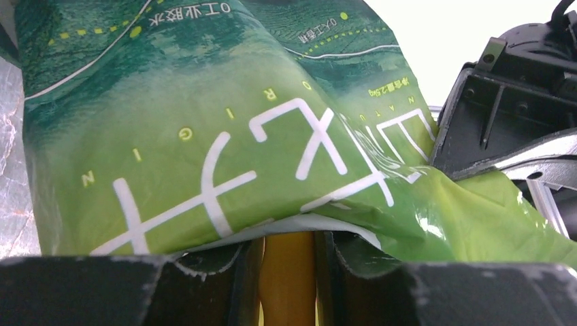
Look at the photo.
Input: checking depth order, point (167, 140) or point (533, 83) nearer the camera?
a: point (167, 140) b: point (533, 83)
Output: a: point (167, 140)
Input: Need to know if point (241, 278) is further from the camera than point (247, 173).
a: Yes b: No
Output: b: No
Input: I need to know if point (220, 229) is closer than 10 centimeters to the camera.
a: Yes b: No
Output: a: Yes
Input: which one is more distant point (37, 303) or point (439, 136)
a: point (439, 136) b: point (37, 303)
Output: a: point (439, 136)
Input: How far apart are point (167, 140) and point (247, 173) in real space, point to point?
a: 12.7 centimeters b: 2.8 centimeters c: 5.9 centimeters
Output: b: 2.8 centimeters
